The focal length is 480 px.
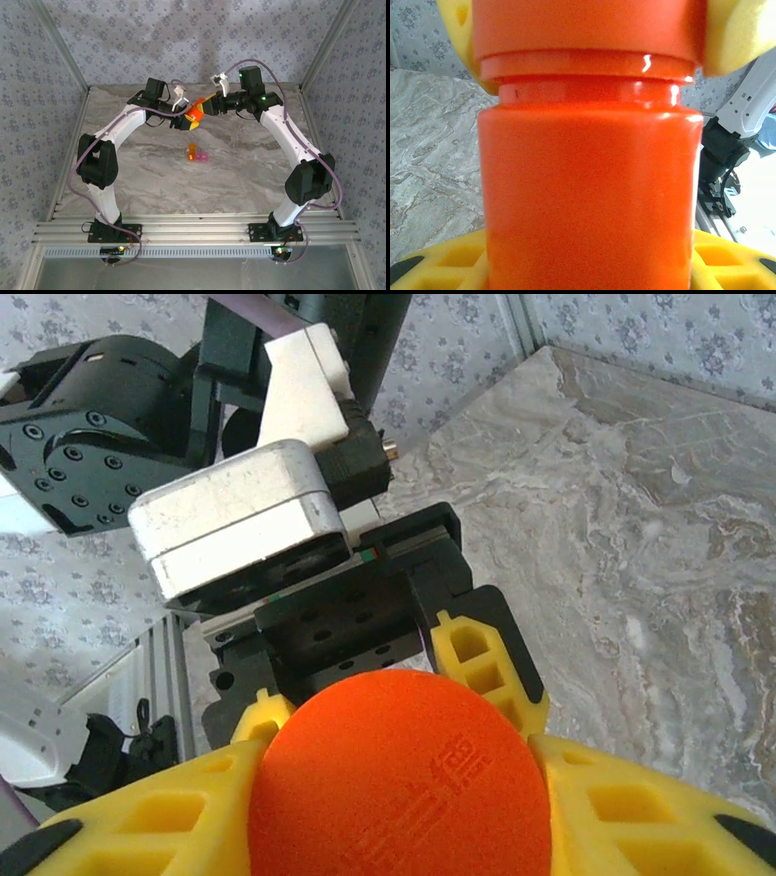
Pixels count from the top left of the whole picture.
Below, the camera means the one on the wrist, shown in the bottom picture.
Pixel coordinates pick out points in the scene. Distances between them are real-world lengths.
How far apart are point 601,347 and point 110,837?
744 mm

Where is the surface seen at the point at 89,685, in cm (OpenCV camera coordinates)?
(-49.5, 16.4, 77.5)

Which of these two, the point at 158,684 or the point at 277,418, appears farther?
the point at 158,684

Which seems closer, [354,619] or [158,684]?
[354,619]

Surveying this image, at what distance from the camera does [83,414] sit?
0.16 m

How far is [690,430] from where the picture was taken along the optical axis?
489 mm

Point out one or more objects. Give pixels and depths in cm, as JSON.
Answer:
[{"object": "shared orange bottle", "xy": [400, 779], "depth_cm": 7.6}]

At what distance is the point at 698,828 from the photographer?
2.41 inches

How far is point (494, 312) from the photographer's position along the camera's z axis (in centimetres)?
71.3

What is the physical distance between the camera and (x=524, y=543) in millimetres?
510

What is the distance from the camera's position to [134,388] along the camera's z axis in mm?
172

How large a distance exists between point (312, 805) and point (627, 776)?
50 mm

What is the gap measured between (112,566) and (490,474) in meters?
0.56

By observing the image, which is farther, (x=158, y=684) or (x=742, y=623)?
(x=158, y=684)

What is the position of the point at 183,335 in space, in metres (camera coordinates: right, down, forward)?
(-0.252, -0.306, 0.575)

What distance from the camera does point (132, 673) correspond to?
2.405ft

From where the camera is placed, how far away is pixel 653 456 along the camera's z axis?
1.619 feet

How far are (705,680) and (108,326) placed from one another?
27.50 inches
